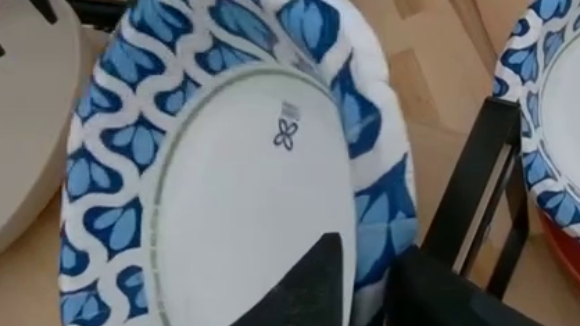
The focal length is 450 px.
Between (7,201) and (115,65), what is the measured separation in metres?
0.175

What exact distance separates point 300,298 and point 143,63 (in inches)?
6.15

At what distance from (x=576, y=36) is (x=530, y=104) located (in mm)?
61

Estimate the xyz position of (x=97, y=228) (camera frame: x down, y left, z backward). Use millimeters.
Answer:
(29, 83, -203)

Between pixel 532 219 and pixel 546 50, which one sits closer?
pixel 546 50

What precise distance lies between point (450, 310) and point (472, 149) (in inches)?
3.17

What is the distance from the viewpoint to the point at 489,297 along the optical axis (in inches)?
2.76

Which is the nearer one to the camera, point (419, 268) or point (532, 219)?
point (419, 268)

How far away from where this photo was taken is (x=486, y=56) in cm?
33.7

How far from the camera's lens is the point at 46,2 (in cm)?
23.8

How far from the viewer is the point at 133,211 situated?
20.8cm

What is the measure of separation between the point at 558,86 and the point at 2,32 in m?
0.395

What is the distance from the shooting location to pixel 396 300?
89 mm

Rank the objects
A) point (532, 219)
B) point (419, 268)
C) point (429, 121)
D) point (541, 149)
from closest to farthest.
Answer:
point (419, 268) → point (541, 149) → point (532, 219) → point (429, 121)

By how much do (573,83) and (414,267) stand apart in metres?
0.246

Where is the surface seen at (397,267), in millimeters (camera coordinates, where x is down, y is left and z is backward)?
(21, -21, -88)

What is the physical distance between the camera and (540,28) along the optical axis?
0.784 ft

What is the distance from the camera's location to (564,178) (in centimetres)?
24.7

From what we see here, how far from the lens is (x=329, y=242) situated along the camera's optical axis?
0.099 meters

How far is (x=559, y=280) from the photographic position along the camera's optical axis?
26.3cm

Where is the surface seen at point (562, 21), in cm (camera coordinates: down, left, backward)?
(-8.1, -15.6, -24.7)

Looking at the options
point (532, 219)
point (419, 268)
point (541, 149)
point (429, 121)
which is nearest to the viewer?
point (419, 268)

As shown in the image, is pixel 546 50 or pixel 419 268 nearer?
pixel 419 268
